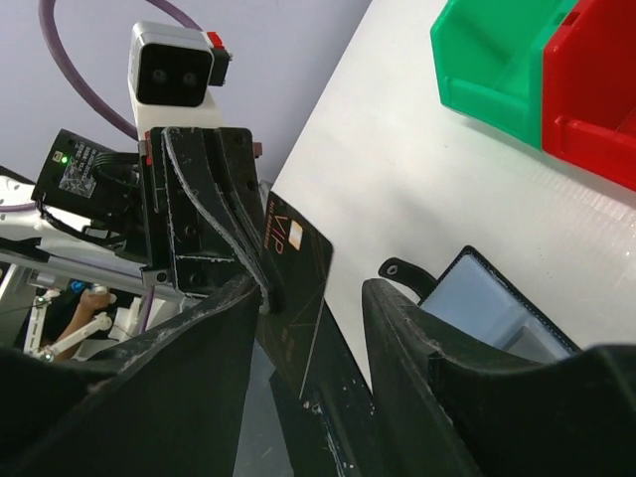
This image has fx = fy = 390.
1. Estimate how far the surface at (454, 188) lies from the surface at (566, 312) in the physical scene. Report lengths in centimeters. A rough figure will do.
14
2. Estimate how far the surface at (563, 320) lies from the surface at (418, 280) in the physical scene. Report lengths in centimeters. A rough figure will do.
11
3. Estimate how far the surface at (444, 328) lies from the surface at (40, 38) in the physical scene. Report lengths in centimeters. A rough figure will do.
71
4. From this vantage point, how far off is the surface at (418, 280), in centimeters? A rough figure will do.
32
